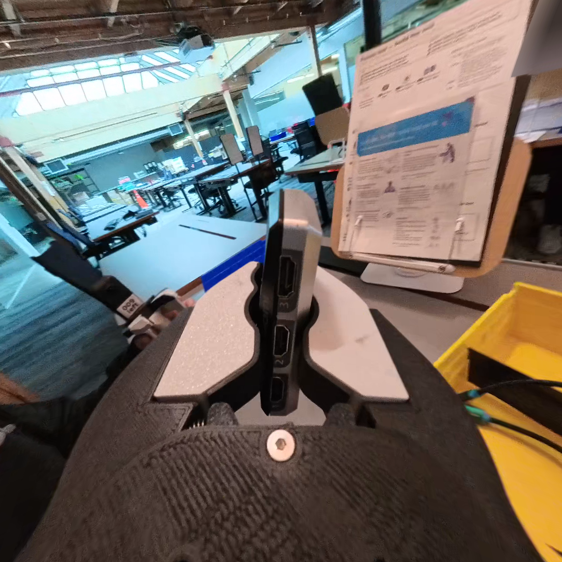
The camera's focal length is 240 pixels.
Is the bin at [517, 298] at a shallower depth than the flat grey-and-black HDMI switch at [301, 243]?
nope
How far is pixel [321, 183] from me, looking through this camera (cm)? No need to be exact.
That's 268 centimeters.
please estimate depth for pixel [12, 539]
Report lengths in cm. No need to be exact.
Roughly 27 centimeters.
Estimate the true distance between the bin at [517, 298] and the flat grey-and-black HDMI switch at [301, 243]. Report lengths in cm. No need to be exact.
The distance is about 48 centimeters.
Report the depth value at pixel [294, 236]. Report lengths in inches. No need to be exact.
Maybe 3 inches.
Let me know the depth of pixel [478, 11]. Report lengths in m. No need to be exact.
0.39 meters, roughly.
